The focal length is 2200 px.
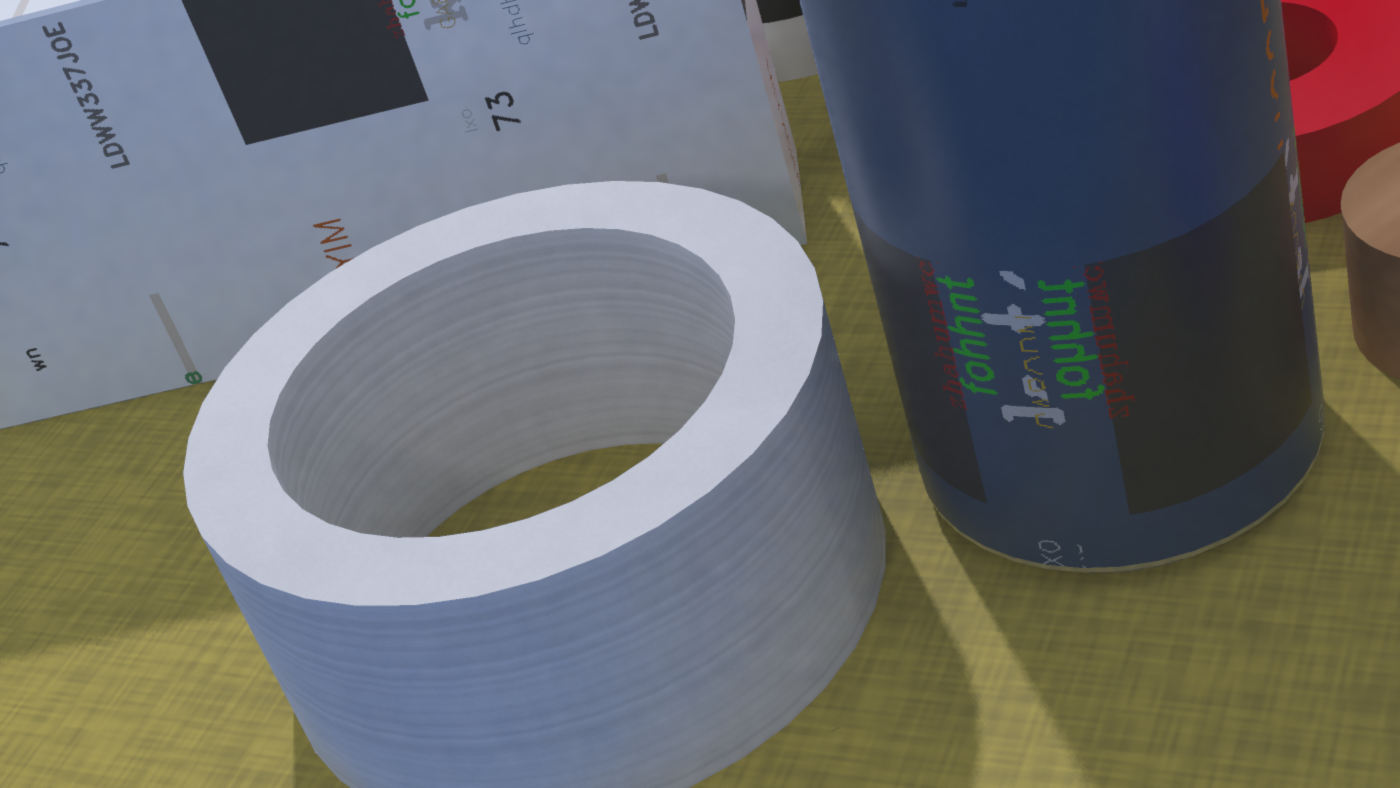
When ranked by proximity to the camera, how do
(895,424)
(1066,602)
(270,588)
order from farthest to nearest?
(895,424)
(1066,602)
(270,588)

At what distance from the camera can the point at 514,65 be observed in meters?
0.409

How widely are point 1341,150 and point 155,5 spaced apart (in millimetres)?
216

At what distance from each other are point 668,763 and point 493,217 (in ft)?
0.346

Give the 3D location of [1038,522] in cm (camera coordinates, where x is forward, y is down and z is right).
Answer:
(33.5, 2.0, 5.2)

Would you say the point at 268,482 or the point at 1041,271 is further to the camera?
the point at 268,482

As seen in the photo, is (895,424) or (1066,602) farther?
(895,424)

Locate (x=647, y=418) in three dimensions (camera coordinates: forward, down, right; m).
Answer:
(0.394, 0.004, -0.009)

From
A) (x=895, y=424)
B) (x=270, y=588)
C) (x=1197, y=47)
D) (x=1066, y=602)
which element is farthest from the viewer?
(x=895, y=424)

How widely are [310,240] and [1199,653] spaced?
7.73 inches

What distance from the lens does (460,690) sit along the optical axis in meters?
0.313

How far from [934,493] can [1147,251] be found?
6.8 cm

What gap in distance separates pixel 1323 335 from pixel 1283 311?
5.6cm

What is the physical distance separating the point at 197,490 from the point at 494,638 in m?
0.061

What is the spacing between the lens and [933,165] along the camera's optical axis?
299mm

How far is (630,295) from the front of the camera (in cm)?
37.6

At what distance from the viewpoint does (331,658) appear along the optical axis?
31.9 centimetres

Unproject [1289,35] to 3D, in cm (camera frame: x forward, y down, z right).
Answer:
(42.9, -7.0, 11.5)

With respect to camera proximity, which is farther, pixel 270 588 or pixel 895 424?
pixel 895 424

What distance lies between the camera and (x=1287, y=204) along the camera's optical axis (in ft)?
1.036

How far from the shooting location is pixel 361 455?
14.80 inches

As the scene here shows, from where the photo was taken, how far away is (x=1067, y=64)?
283 mm

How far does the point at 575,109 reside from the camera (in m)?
0.415
